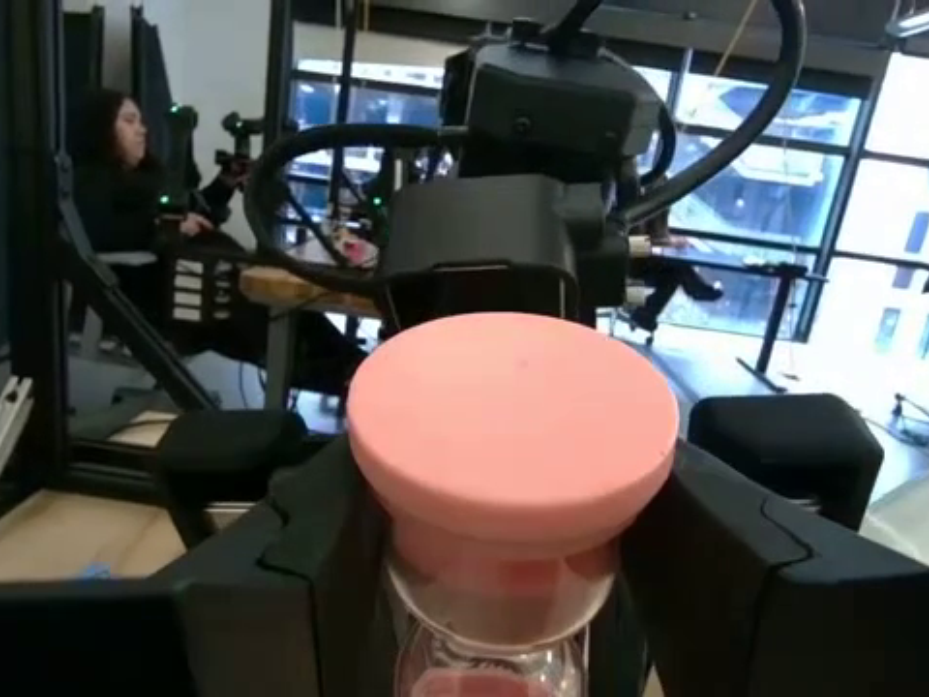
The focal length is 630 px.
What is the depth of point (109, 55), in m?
3.37
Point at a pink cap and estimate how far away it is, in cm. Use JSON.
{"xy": [513, 415], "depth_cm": 7.8}
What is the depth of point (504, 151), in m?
0.19
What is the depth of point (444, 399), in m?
0.08
